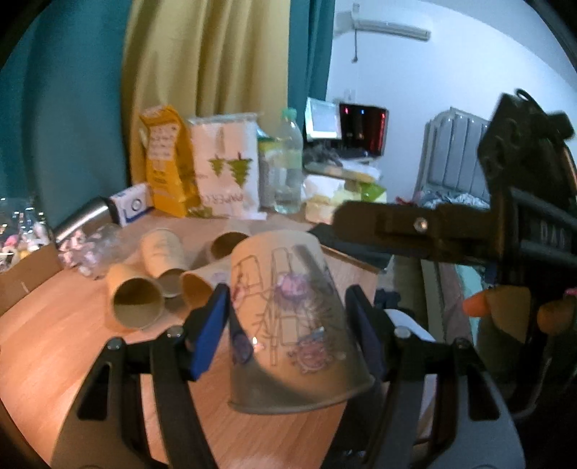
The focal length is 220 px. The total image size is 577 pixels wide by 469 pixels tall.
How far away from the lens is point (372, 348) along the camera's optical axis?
0.07 metres

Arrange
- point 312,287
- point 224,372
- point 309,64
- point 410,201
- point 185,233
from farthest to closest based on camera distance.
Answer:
point 410,201
point 309,64
point 185,233
point 224,372
point 312,287

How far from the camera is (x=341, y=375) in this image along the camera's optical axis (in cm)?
6.8

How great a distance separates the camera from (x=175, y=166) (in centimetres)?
42.3

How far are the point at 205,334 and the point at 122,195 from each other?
50.0 centimetres

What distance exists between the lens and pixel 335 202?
43.6 centimetres

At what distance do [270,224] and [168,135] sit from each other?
0.31 meters

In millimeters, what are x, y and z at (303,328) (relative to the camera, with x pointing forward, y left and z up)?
(81, -7, -37)

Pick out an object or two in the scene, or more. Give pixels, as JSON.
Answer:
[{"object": "water bottle", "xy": [287, 170]}, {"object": "wooden table", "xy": [54, 346]}]

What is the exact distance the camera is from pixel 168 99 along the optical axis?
47.1 cm

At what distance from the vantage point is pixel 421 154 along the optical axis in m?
1.85

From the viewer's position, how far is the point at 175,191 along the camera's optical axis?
1.453ft

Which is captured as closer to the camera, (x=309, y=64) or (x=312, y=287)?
(x=312, y=287)

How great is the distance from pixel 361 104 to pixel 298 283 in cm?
222.6

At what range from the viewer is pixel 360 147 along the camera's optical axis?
1802 mm

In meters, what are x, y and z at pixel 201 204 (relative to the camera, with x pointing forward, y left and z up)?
(0.496, 0.202, 0.070)

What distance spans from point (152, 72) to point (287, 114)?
1.171 feet

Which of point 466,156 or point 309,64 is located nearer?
point 309,64
